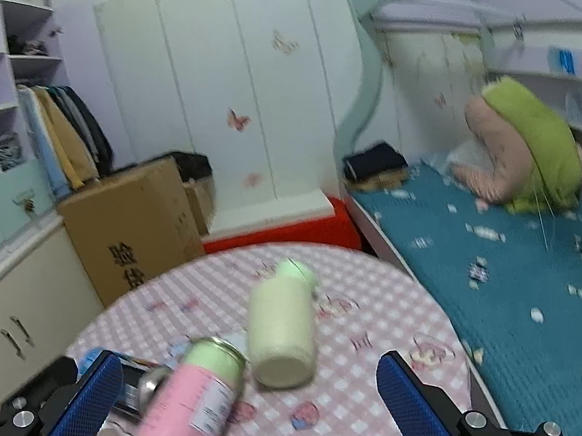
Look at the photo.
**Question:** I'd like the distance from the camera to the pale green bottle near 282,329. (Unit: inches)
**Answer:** roughly 11.7 inches

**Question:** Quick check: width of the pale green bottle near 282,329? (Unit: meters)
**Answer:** roughly 0.072 meters

